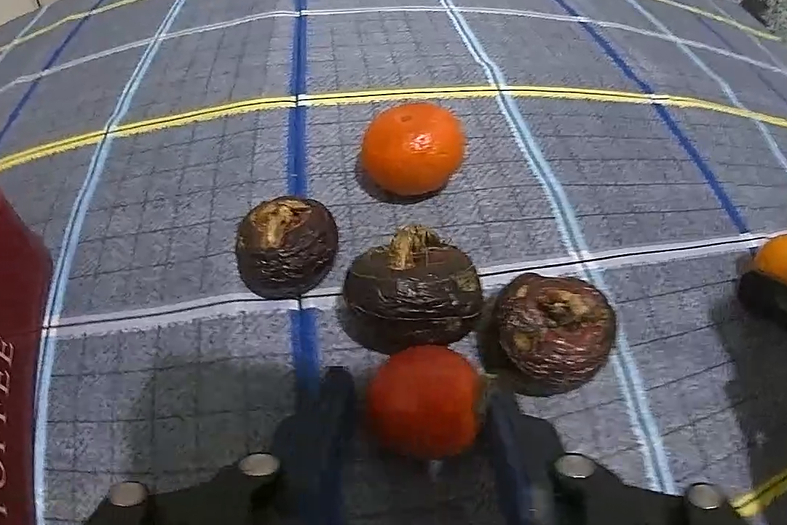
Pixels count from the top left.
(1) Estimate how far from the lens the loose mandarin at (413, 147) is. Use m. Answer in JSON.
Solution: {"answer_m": 0.152}
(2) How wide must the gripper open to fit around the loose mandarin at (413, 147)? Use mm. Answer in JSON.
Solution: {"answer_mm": 37}
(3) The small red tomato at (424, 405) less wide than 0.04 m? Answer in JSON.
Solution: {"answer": true}
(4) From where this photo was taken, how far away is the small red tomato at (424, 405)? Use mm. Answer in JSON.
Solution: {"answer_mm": 103}
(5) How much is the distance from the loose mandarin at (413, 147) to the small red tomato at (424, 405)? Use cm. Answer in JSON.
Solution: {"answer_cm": 8.9}
